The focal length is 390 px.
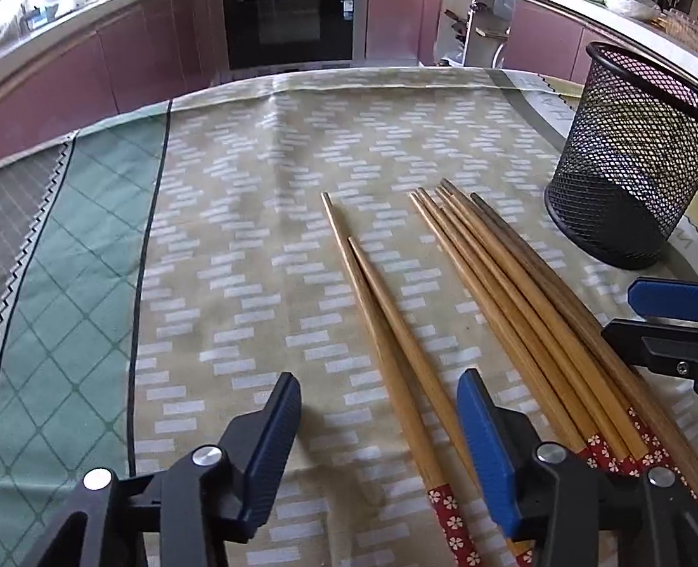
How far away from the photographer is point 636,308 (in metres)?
0.15

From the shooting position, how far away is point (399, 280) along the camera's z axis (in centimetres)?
16.5

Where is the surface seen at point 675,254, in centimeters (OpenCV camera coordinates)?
(19.9, -1.8, 17.7)

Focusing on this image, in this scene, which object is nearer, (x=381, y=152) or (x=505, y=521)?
(x=505, y=521)

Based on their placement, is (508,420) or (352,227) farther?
(352,227)

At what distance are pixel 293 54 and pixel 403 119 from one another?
2.21 metres

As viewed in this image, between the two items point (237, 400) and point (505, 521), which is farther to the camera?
point (237, 400)

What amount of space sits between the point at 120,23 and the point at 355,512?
1.26 metres

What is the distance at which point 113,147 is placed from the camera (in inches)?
9.11

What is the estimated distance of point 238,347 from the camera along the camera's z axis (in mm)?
142

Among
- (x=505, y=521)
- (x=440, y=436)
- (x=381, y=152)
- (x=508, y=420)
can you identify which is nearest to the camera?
(x=505, y=521)

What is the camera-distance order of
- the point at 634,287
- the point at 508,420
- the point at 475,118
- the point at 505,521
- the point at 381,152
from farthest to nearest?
the point at 475,118 → the point at 381,152 → the point at 634,287 → the point at 508,420 → the point at 505,521

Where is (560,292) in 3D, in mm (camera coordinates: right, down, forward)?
(93, 4, 155)

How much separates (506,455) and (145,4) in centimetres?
150.5

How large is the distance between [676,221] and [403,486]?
18.7cm

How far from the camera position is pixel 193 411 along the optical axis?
12.4cm

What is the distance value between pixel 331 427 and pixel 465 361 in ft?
0.18

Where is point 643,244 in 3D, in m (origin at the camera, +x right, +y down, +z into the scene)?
(0.151, -0.020, 0.159)

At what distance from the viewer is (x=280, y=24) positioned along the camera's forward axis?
187.1 cm

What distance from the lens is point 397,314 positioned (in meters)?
0.15

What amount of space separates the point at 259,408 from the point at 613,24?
102.7 cm

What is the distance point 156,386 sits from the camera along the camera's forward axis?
0.13 meters

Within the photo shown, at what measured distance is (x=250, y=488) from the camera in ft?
0.22
